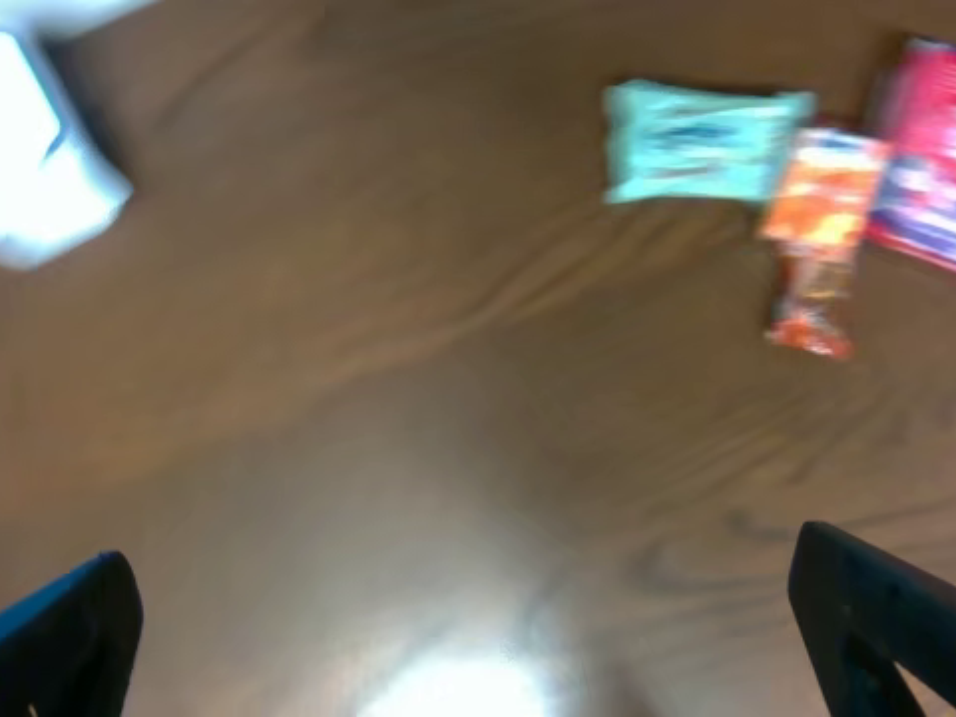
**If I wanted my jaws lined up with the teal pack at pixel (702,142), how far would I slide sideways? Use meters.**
It's 0.173 meters to the right.

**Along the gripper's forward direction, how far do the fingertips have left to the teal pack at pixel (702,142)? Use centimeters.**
Still 39.2 centimeters.

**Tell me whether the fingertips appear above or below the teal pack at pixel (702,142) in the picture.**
In the picture, the fingertips are below the teal pack at pixel (702,142).

